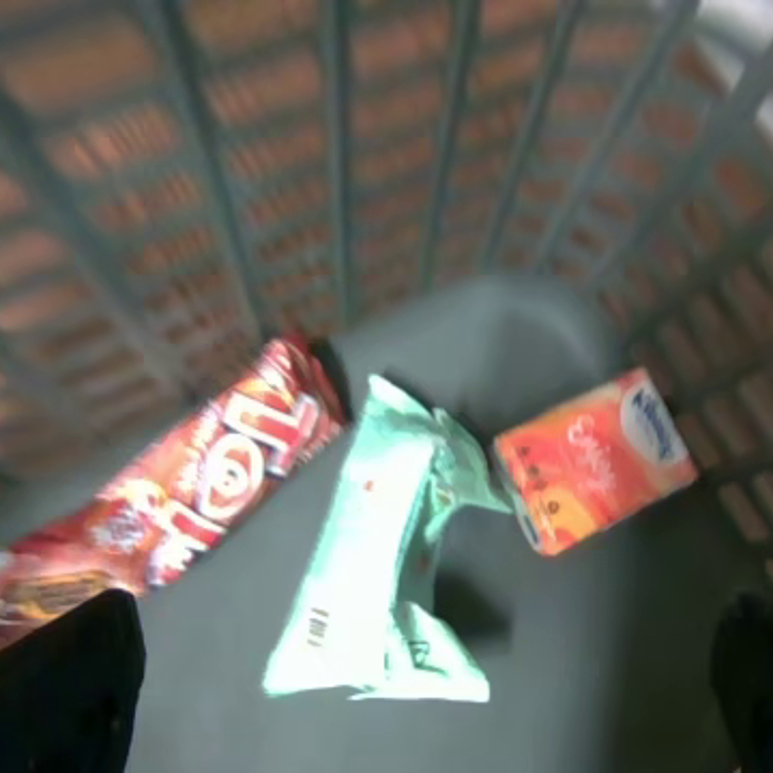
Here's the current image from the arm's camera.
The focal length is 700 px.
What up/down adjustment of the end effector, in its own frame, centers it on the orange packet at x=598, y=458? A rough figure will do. Go 3 inches down.
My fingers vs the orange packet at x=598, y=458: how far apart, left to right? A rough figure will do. It's 3 inches to the right.
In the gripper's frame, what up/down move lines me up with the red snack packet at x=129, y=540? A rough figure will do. Shift 4 inches down.
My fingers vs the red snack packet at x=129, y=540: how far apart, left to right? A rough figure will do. It's 4 inches to the left.
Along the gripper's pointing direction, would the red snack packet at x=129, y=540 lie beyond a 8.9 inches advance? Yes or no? No.
